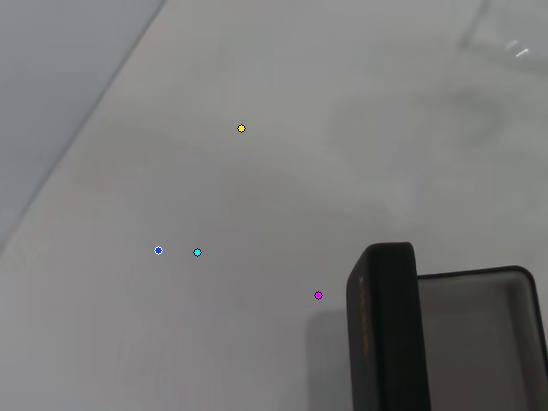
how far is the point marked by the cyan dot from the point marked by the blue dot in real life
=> 2.8 centimetres
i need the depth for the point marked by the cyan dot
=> 34.1 centimetres
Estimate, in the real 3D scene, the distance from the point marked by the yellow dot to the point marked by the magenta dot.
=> 13.5 centimetres
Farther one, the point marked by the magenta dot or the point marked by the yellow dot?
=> the point marked by the yellow dot
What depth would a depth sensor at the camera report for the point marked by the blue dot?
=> 35.0 centimetres
